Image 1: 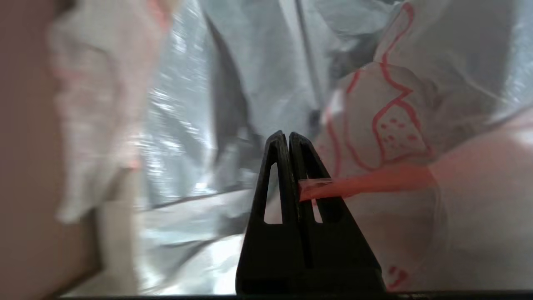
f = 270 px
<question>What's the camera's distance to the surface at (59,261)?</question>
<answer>591 mm</answer>
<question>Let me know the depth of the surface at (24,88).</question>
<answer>498 mm</answer>
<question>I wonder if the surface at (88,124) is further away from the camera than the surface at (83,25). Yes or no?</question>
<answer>No</answer>
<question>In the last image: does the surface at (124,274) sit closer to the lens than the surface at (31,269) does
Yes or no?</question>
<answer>No</answer>
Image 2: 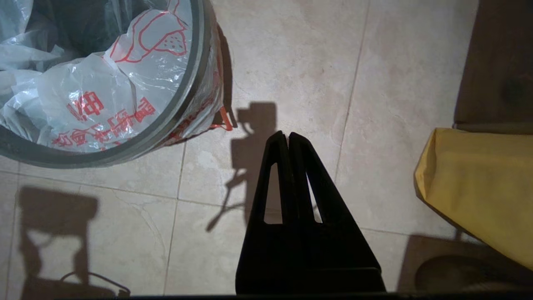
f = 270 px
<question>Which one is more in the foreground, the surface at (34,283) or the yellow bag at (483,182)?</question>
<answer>The yellow bag at (483,182)</answer>
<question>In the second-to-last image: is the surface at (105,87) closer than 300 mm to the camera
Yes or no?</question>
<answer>No</answer>
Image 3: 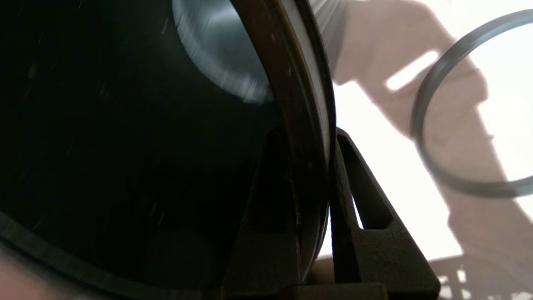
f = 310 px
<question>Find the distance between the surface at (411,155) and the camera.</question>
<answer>443 mm</answer>
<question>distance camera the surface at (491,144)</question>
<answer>413 mm</answer>
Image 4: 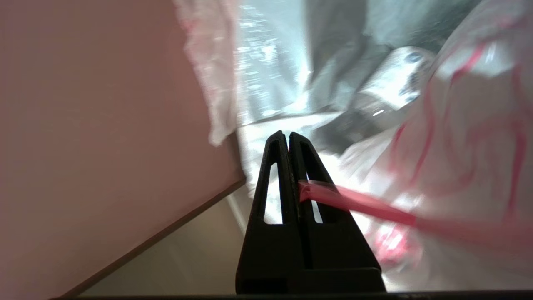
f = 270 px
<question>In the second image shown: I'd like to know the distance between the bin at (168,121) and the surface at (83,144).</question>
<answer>83 mm</answer>
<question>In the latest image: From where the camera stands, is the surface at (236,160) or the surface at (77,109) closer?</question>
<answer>The surface at (77,109)</answer>
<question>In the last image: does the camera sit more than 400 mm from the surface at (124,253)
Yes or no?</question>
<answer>Yes</answer>
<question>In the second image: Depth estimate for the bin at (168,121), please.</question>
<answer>256 mm</answer>
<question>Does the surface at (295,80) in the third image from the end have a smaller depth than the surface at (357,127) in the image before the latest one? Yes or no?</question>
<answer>No</answer>
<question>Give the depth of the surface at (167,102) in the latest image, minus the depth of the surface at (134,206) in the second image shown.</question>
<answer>124 mm</answer>
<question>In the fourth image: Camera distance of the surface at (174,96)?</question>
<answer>662 mm</answer>
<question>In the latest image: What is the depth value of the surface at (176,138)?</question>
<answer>689 mm</answer>
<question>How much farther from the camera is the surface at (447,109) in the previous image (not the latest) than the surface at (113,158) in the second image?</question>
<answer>146 mm</answer>
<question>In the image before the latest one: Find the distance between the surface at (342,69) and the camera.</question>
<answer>400 mm</answer>
